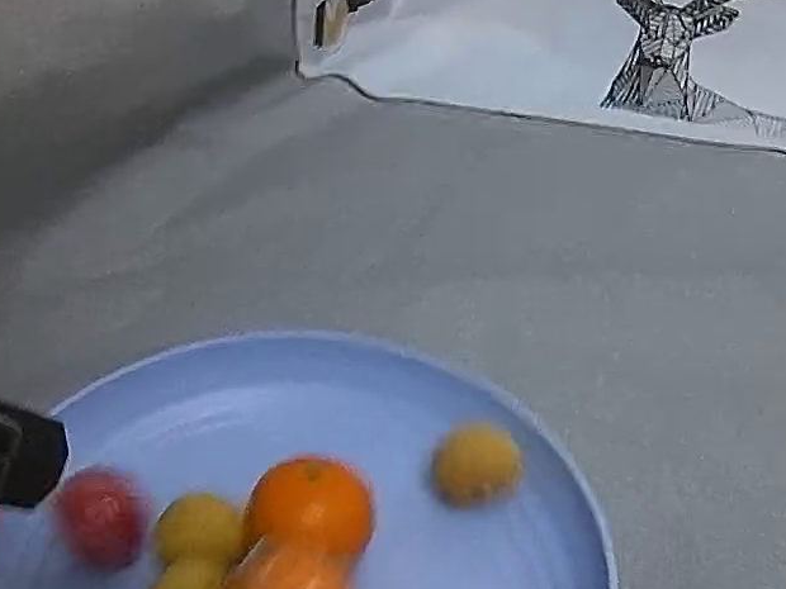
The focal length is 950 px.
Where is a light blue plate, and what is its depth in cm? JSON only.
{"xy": [522, 571], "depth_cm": 28.3}
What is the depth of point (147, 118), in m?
0.416
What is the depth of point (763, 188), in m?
0.465
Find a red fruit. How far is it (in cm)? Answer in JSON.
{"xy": [100, 514], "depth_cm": 27.0}
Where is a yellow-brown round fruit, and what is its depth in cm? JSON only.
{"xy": [473, 468], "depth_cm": 29.9}
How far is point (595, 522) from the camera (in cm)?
27.9
